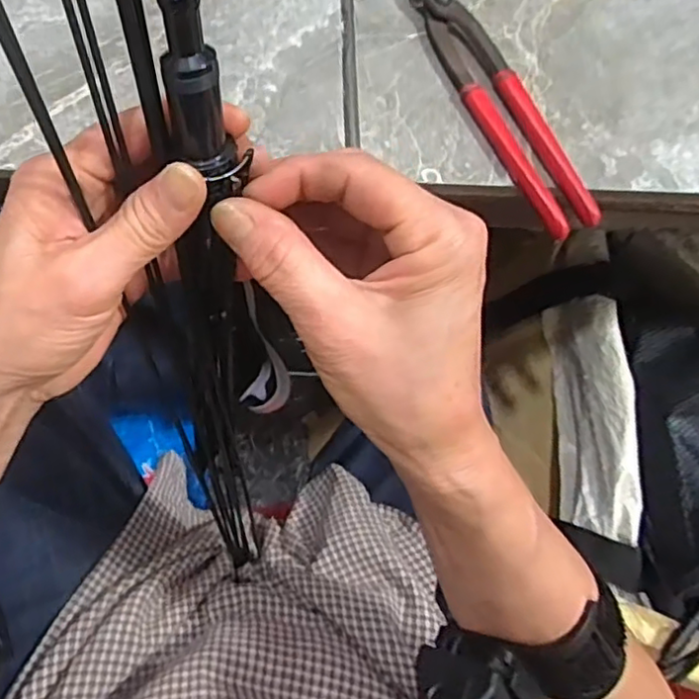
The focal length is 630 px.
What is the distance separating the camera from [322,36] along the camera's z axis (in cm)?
40.8

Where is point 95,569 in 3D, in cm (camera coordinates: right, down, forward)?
(-18.9, 15.9, 45.2)

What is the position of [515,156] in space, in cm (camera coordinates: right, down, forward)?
(9.6, -12.0, 39.6)

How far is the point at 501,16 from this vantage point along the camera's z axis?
438 mm

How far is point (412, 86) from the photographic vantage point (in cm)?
40.7

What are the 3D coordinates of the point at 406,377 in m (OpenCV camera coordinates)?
(0.016, 0.007, 0.220)

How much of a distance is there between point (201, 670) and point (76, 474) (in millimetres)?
176

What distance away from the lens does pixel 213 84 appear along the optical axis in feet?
0.623

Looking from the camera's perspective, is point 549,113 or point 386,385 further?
point 549,113

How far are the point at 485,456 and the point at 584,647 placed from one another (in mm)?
102

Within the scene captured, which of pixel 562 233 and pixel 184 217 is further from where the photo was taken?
pixel 562 233

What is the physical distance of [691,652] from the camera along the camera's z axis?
21.43 inches

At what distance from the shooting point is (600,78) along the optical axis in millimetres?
434

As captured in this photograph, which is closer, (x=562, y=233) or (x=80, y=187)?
(x=80, y=187)

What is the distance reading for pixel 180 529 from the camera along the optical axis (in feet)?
1.704

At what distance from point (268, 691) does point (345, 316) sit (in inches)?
11.50

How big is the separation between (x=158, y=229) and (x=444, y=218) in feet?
0.320

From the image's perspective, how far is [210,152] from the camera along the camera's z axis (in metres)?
0.210

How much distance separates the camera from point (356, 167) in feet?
0.705

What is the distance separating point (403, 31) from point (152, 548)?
0.423 meters
